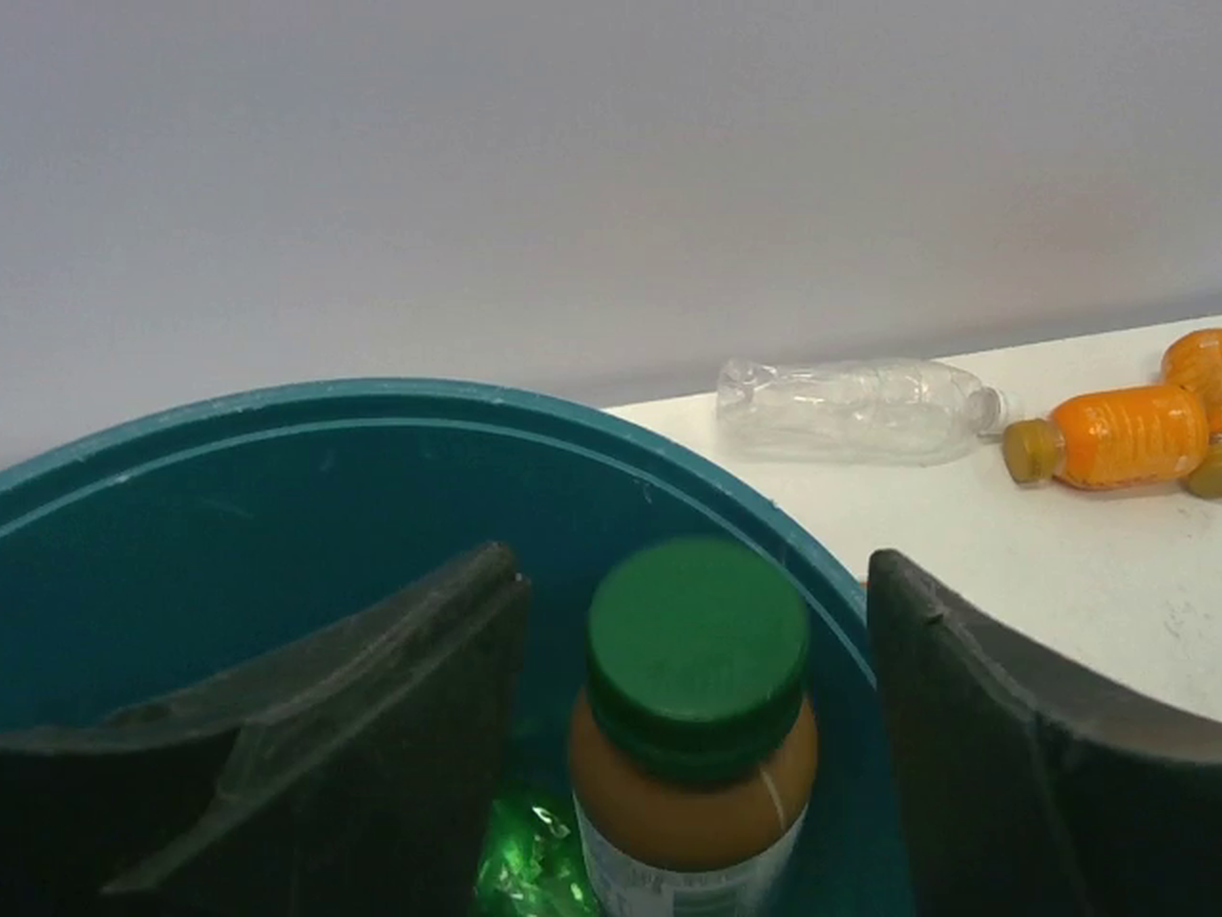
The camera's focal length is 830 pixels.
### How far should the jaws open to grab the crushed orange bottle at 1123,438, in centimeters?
6.2 centimeters.

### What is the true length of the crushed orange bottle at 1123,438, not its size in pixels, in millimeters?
127 millimeters.

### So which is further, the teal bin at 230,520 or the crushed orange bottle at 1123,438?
The crushed orange bottle.

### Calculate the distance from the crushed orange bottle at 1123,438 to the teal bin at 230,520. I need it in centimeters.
49.8 centimeters.

